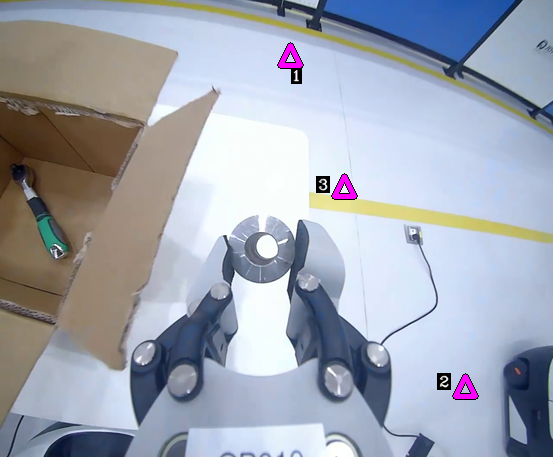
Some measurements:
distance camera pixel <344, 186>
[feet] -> Estimated at 4.0ft.
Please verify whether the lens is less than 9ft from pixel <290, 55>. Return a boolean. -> True
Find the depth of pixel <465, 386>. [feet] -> I'd say 3.2ft.
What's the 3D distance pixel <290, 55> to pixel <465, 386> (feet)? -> About 7.8ft apart.
